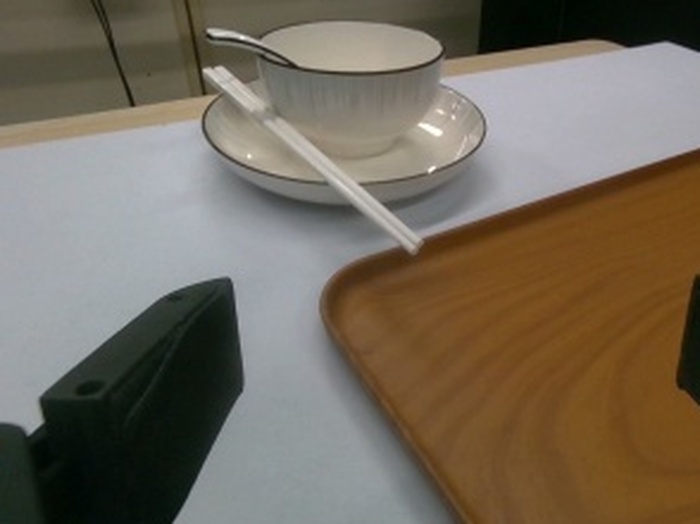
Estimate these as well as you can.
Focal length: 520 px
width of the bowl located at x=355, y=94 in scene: 102 mm.
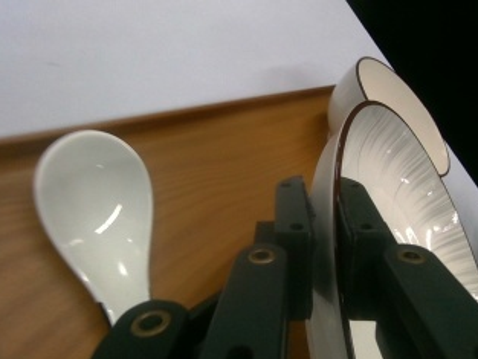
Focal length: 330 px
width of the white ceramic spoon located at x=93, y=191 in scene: 42 mm.
